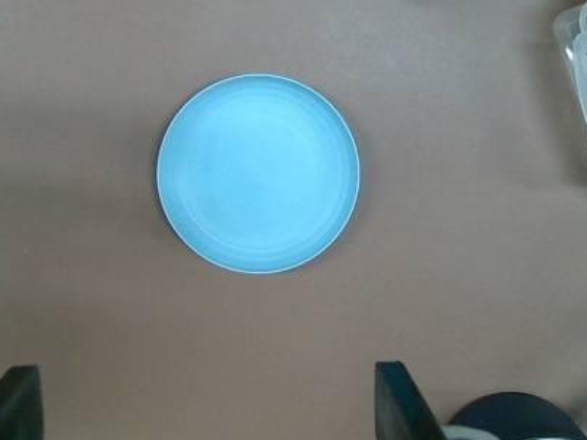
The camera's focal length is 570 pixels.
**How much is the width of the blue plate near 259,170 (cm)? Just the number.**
19.8

